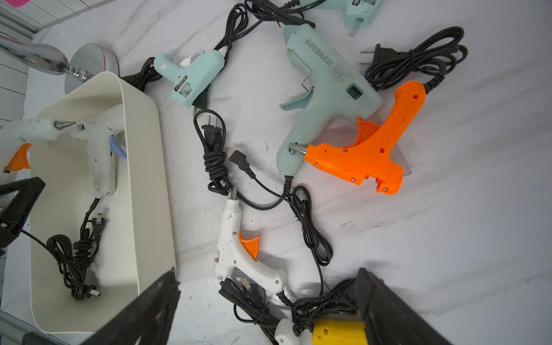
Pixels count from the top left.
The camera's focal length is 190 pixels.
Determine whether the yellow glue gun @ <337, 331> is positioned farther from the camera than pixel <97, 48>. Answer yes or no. No
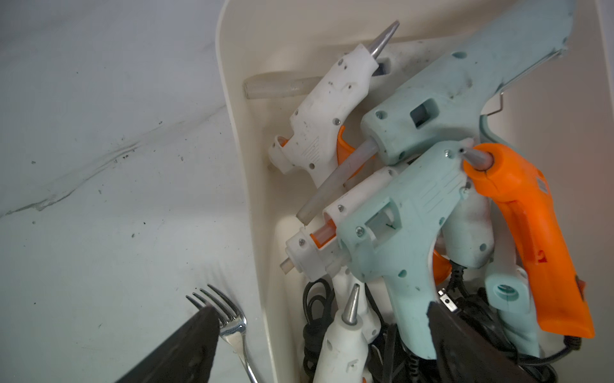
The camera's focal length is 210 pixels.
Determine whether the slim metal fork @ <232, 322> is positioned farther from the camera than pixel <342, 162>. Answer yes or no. Yes
